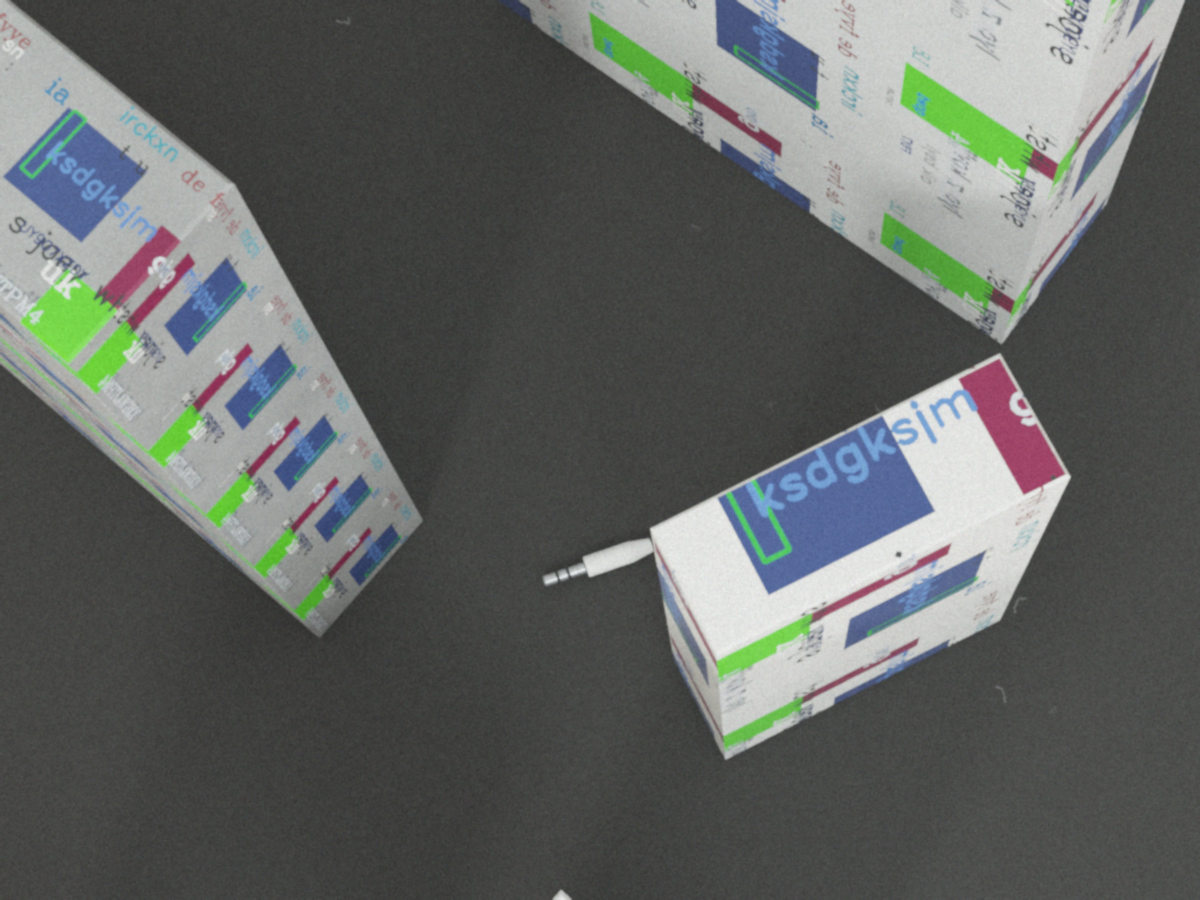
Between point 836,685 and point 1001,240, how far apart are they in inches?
5.40

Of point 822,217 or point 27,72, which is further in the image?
point 822,217

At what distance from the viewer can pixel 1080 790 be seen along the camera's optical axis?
761 millimetres

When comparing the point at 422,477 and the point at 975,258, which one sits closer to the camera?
the point at 975,258

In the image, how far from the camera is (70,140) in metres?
0.511

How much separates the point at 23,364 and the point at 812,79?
0.231 metres

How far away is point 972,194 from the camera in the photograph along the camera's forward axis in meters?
0.704

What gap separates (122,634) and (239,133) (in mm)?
170

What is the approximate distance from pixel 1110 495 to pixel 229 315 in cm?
33.6

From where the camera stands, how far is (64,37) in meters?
0.844

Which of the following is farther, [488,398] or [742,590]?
[488,398]

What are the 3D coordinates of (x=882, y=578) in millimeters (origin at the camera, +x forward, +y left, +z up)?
(606, -68, -31)

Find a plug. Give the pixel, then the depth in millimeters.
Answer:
(603, 561), 781 millimeters

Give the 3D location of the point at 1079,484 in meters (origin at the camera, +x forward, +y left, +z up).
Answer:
(0.785, -0.149, -0.011)

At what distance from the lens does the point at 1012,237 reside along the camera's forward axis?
712 mm

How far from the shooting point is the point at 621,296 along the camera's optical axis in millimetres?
809

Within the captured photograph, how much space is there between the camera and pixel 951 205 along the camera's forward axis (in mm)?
722

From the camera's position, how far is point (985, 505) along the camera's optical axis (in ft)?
1.966
